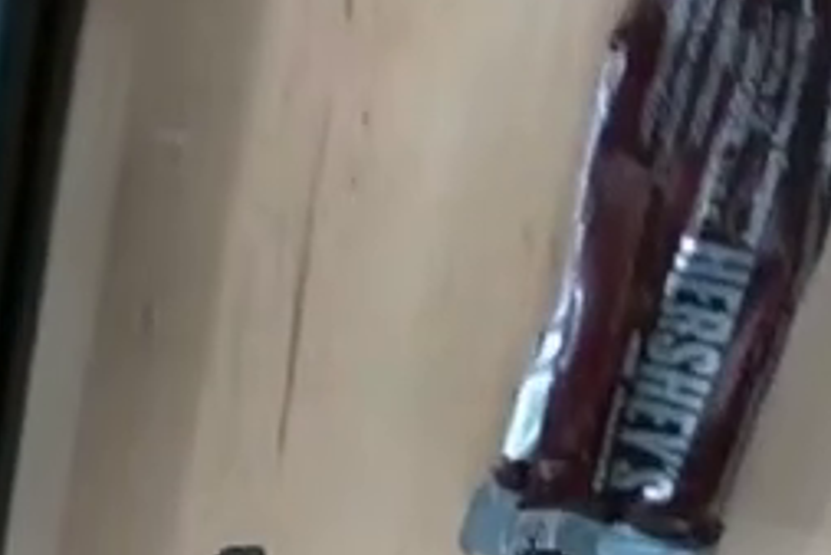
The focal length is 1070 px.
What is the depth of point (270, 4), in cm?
13.6
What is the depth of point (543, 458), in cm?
12.4
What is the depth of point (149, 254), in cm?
14.4
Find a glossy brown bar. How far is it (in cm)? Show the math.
Pixel: (704, 287)
Endpoints: (582, 174), (823, 239)
Apparent size = √((823 - 582)² + (239 - 174)²) = 250 px
Actual size ≈ 2.7 cm
Depth = focal length · actual size / apparent size = 1070 · 2.7 / 250 = 11.6 cm
